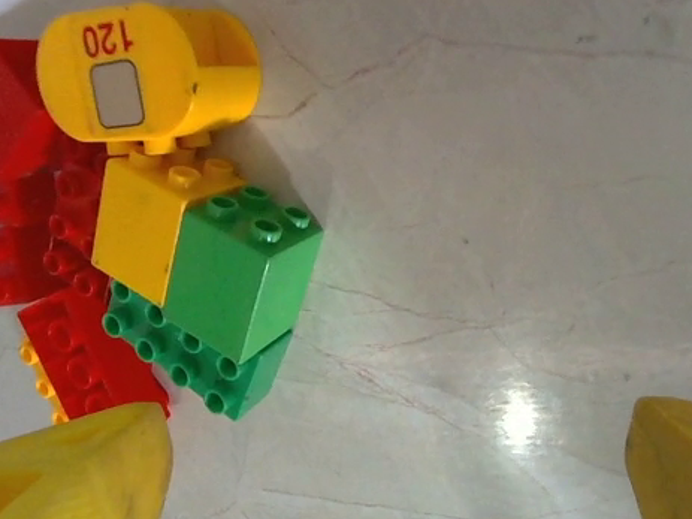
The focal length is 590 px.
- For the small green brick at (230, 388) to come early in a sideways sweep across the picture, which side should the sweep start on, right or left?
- Left.
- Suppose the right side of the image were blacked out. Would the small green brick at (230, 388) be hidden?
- No.
